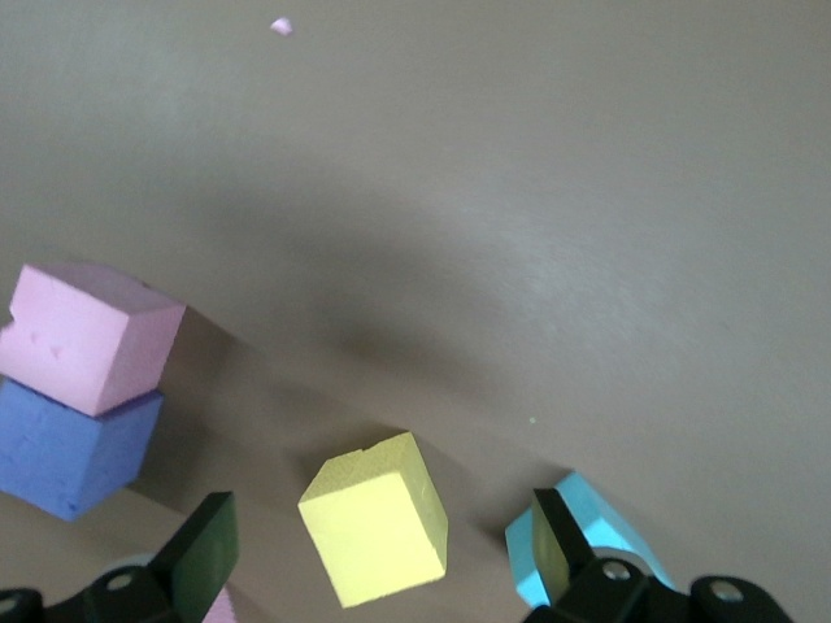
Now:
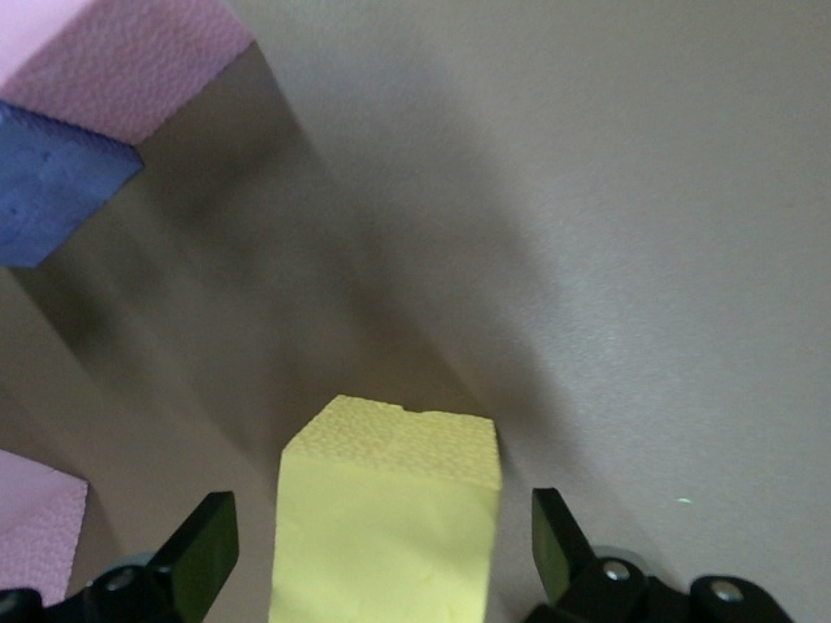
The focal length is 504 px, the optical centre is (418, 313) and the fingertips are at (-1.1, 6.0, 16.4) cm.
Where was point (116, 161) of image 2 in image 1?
[151, 404]
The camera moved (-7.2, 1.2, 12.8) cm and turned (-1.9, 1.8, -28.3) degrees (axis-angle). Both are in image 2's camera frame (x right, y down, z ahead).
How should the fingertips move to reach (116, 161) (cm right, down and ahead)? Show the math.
Match in image 1: (151, 404)
Lens distortion: small
Without the rotation = (151, 404) rotated by (1.9, -1.8, 28.3) degrees = (124, 246)
Parallax in y = 246 - 161 = 85 px
Pixels from centre = 246 - 313 = -67 px
Depth = (focal length × move down - pixels from centre × move ahead) / parallax = (504 × 1.2 - (-67) × 12.8) / 85 = (604.8 - (-857.6)) / 85 = 1462.4 / 85 = 17.2 cm
Right of the camera = (x - centre x) × depth / focal length = (116 - 418) × 17.2 / 504 = -10.3 cm
Down from the camera = (y - centre y) × depth / focal length = (161 - 313) × 17.2 / 504 = -5.2 cm
From the fingertips = (right, down, depth) - fingertips = (-10.3, -5.2, 17.2) - (-1.1, 6.0, 16.4) = (-9.2, -11.2, 0.8) cm
Would the fingertips close on that exact spot? no
